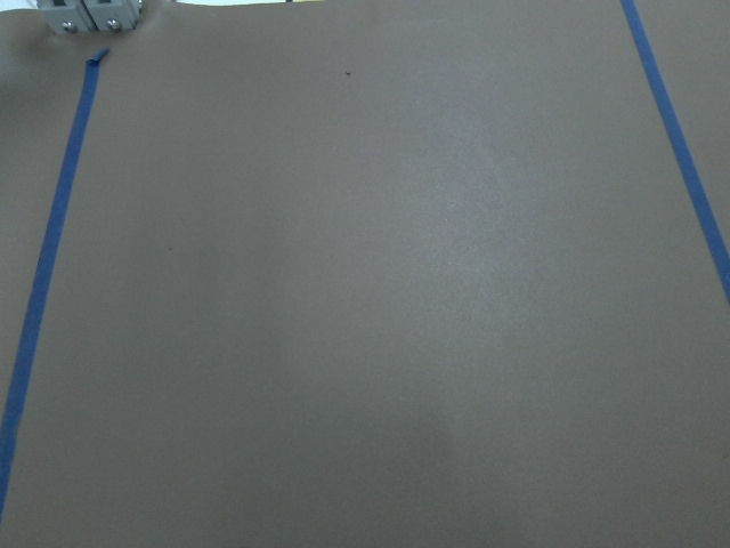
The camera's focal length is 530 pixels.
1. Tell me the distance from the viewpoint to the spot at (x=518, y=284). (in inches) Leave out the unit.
12.0
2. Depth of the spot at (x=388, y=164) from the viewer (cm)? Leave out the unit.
34.3
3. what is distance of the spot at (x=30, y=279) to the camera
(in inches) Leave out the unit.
12.3
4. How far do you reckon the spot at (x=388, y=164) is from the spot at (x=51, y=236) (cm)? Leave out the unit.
21.5
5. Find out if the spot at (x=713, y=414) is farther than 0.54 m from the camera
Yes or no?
No.
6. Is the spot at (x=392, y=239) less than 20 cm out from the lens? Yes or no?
No.
